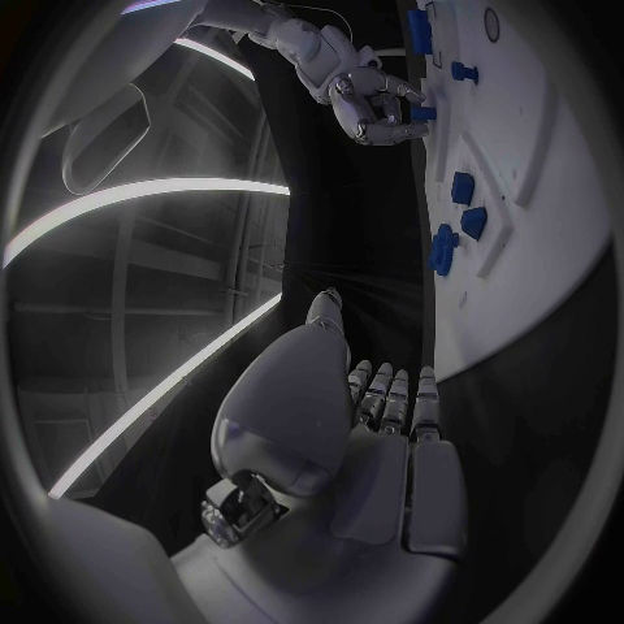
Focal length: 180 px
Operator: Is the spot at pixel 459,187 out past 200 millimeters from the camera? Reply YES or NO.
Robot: NO
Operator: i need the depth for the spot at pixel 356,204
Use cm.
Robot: 122.7 centimeters
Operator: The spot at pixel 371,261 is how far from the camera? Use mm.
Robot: 1210 millimeters
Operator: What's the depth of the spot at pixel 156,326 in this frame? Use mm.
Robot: 1564 millimeters
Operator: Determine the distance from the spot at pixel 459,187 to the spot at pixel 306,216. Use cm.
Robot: 151.1 centimeters
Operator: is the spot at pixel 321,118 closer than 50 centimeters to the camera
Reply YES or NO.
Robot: NO
